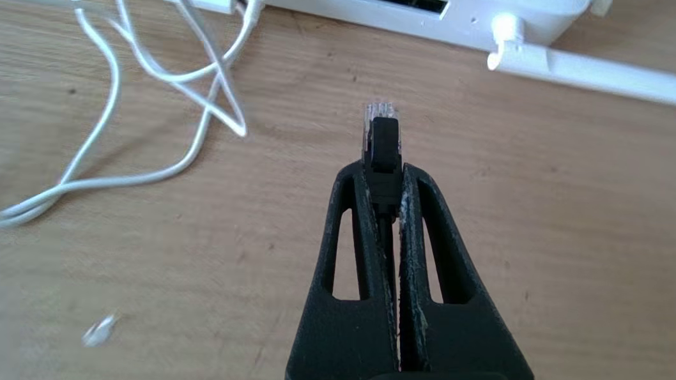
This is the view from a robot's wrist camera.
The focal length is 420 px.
point [87, 262] distance from lens (inches) ... 6.2
estimated depth of point [600, 127] (inches) ... 8.4
distance from camera to point [345, 347] (inches) ... 2.9
camera range to point [658, 202] (inches) ... 8.0
